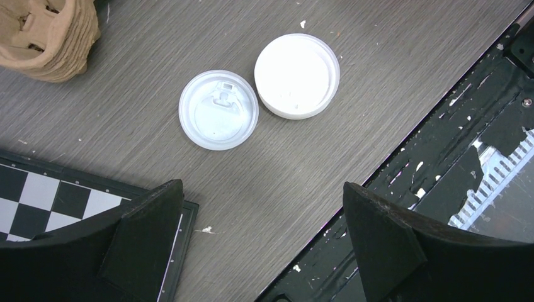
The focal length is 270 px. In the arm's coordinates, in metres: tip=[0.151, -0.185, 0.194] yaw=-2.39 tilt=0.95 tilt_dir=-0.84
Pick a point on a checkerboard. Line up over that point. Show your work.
Checkerboard: pixel (47, 202)
Going straight down, the gripper lands at: (259, 179)
Gap right in the picture ≈ -0.238 m
Gap up in the picture ≈ -0.026 m
Picture right, in the arm's axes = (cos(yaw), sin(yaw)) = (cos(-2.39), sin(-2.39)) = (-0.731, -0.683)
Picture up, in the arm's axes = (-sin(yaw), cos(yaw)) = (0.683, -0.731)
Move = gap right · picture right + gap up · picture up = -0.238 · (-0.731, -0.683) + (-0.026) · (0.683, -0.731) = (0.156, 0.182) m
Goal = tip + move = (0.151, -0.185) + (0.156, 0.182) = (0.307, -0.003) m
Length of the move = √(0.156² + 0.182²) = 0.240 m
Already lined up (within 0.02 m)? 0.240 ≥ 0.02, so no
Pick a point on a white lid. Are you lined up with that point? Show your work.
White lid: pixel (217, 107)
Going straight down, the gripper lands at: (259, 179)
Gap right in the picture ≈ -0.050 m
Gap up in the picture ≈ 0.085 m
Picture right, in the arm's axes = (cos(yaw), sin(yaw)) = (cos(-2.39), sin(-2.39)) = (-0.731, -0.683)
Picture up, in the arm's axes = (-sin(yaw), cos(yaw)) = (0.683, -0.731)
Move = gap right · picture right + gap up · picture up = -0.050 · (-0.731, -0.683) + 0.085 · (0.683, -0.731) = (0.095, -0.028) m
Goal = tip + move = (0.151, -0.185) + (0.095, -0.028) = (0.246, -0.213) m
Length of the move = √(0.095² + (-0.028)²) = 0.099 m
Lined up (within 0.02 m)? 0.099 ≥ 0.02, so no
